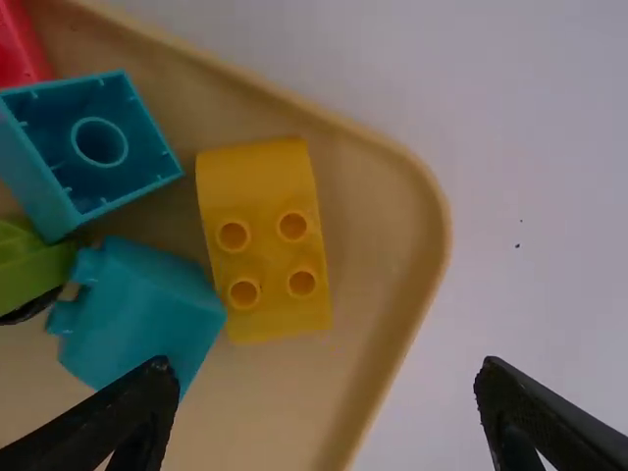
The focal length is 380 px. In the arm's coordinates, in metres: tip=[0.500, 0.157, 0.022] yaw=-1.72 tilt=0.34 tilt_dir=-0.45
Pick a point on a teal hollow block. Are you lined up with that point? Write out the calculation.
Teal hollow block: pixel (83, 147)
Going straight down, the gripper lands at: (312, 324)
Error right in the image ≈ -0.061 m
Error up in the image ≈ 0.058 m
Image right, in the arm's axes = (cos(yaw), sin(yaw)) = (cos(-1.72), sin(-1.72)) = (-0.149, -0.989)
Image up, in the arm's axes = (-sin(yaw), cos(yaw)) = (0.989, -0.149)
Move = error right × image right + error up × image up = -0.061 × (-0.149, -0.989) + 0.058 × (0.989, -0.149) = (0.066, 0.052) m
New position = tip + move = (0.500, 0.157) + (0.066, 0.052) = (0.566, 0.209) m
Distance to move = √(0.066² + 0.052²) = 0.084 m
Lined up (within 0.02 m)? 0.084 ≥ 0.02, so no
